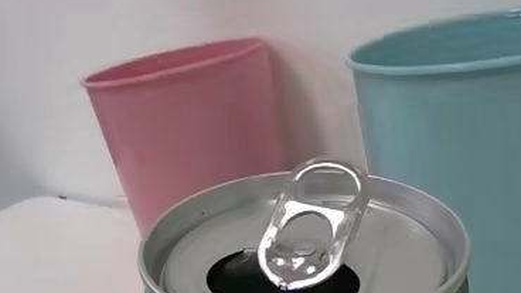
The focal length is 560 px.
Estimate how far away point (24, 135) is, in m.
0.859
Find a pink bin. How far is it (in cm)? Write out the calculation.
Pixel: (170, 128)
Edges: (112, 156), (273, 93)
Span in the image = √((273 − 112)² + (156 − 93)²) = 173 px
True span ≈ 14.7 cm
Distance from the camera = focal length × true span / span in the image = 560 × 14.7 / 173 = 47.6 cm
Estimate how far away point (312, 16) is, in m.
0.473
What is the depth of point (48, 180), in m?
0.886
